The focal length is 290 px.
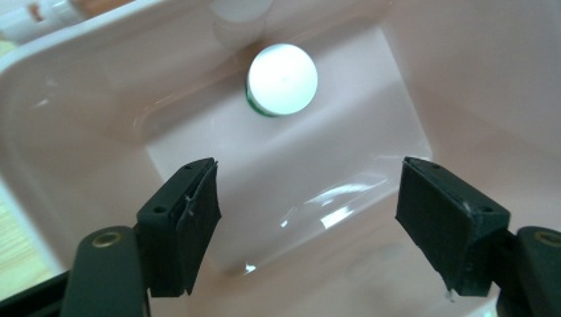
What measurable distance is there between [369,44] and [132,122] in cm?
18.8

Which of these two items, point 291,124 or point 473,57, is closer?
point 473,57

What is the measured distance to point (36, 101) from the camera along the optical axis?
0.10 metres

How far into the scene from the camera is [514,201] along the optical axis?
0.17 meters

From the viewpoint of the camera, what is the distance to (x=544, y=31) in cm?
13.3

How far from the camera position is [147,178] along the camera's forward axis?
7.68 inches

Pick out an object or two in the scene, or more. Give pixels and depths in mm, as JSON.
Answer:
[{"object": "pink plastic box", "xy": [412, 79], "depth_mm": 228}, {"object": "white plastic cap", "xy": [282, 79], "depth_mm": 164}]

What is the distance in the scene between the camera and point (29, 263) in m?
0.20

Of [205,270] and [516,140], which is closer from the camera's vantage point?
[516,140]

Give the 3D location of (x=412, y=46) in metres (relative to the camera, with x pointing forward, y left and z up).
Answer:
(0.214, -0.098, 0.084)

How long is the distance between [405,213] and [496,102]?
0.407 ft

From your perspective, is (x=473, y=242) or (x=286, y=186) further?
(x=286, y=186)

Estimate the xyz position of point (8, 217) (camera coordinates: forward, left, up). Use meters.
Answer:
(0.197, 0.188, -0.041)

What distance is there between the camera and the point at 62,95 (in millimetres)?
108

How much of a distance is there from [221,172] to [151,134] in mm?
57

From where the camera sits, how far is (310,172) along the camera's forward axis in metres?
0.23

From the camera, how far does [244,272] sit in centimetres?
22.9
